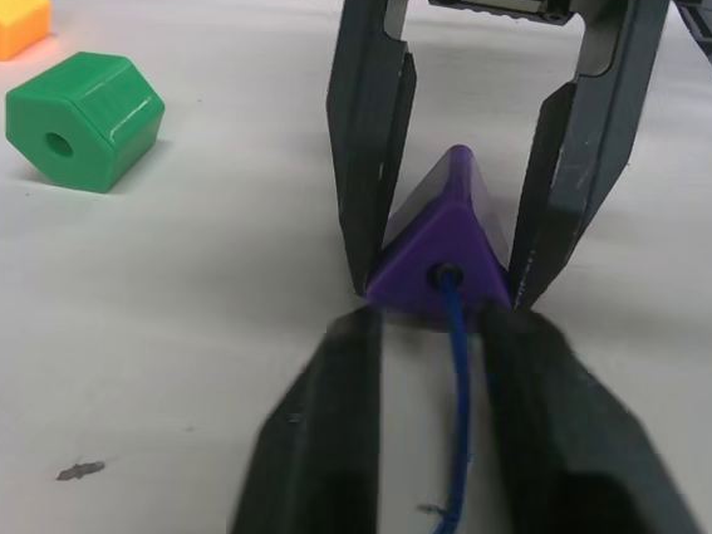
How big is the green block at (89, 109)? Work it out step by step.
Real size ≈ 4.0 cm
Edge pixels: (33, 165), (134, 65)
Size in the image = √((134 − 33)² + (165 − 65)²) = 142 px
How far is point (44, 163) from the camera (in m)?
0.138
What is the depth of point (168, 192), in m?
0.144
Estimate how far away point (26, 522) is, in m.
0.082
